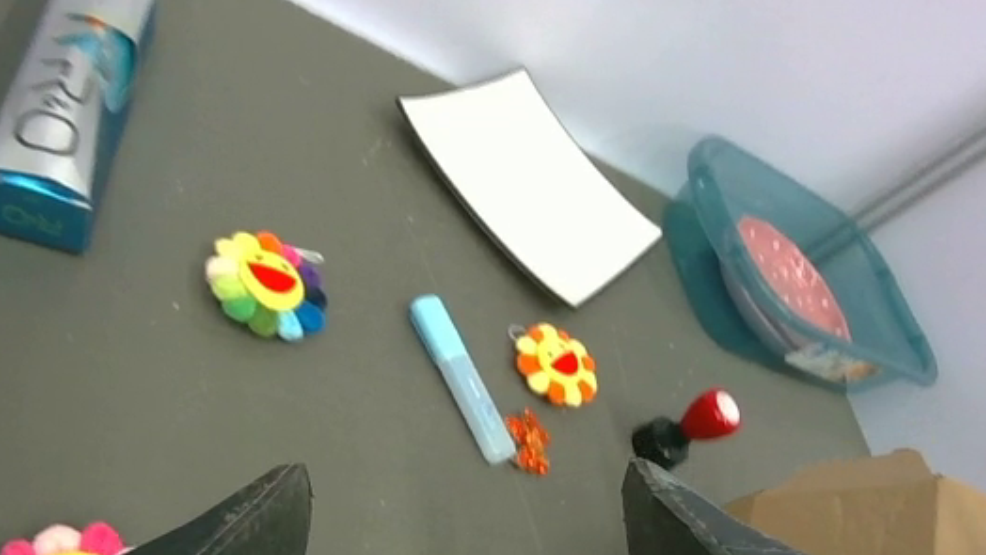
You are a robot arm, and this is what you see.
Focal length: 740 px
left or right from the fingertips to the sunflower toy located at [264, 281] ... left
fingertip plane to the sunflower toy located at [264, 281] ... 22.4 centimetres
the light blue marker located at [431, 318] from gripper fingertips ... 33.4 centimetres
end effector lateral offset to the box located at [911, 533] ... right 20.5 centimetres
the box located at [911, 533] offset from the jaw tips along pointing direction ... 8.3 centimetres
